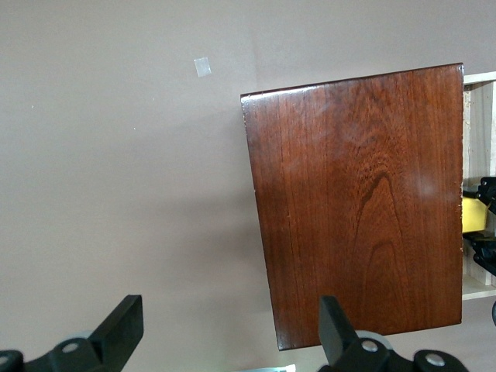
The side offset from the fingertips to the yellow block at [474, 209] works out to 13.2in to the right.
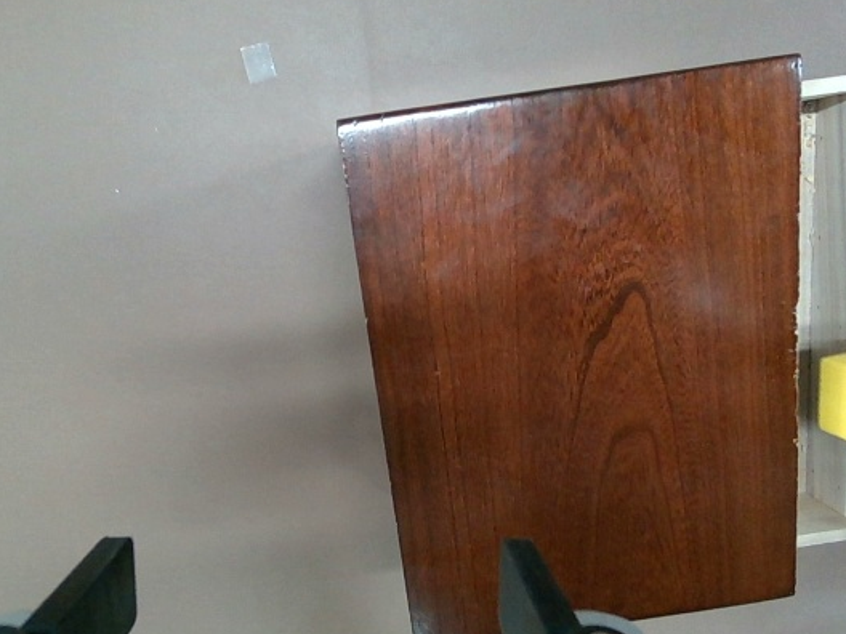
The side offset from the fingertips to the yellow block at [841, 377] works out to 13.9in to the right.
